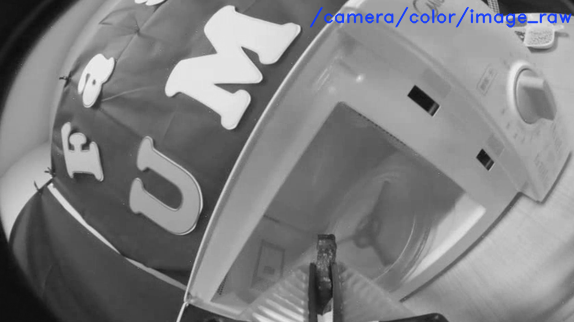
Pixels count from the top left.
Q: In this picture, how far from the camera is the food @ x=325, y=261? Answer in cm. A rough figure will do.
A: 12
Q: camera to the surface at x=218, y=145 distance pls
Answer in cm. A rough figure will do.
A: 62
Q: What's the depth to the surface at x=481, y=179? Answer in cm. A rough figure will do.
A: 13
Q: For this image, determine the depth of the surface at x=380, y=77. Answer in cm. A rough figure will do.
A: 11
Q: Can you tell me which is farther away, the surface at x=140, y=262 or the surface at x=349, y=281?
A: surface at x=140, y=262
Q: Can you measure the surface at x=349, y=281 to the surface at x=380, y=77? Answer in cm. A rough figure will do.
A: 13
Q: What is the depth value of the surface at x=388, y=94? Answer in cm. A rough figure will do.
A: 11
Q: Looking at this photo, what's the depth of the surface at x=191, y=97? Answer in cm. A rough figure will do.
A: 59
